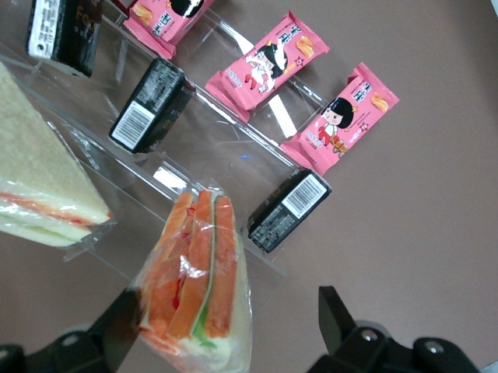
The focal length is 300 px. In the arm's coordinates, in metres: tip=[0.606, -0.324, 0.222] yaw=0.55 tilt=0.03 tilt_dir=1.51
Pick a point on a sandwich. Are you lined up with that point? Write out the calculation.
Sandwich: pixel (198, 280)
Where the gripper would land: (233, 289)
Error right in the picture ≈ -0.017 m
Error up in the picture ≈ 0.007 m
Picture right, in the arm's axes = (cos(yaw), sin(yaw)) = (cos(0.55), sin(0.55)) = (0.853, 0.523)
Picture up, in the arm's axes = (-sin(yaw), cos(yaw)) = (-0.523, 0.853)
Move = error right × picture right + error up × picture up = -0.017 × (0.853, 0.523) + 0.007 × (-0.523, 0.853) = (-0.018, -0.003) m
Goal = tip + move = (0.606, -0.324) + (-0.018, -0.003) = (0.588, -0.327) m
Distance to move = √((-0.018)² + (-0.003)²) = 0.018 m
Lined up (within 0.02 m)? 0.018 < 0.02, so yes
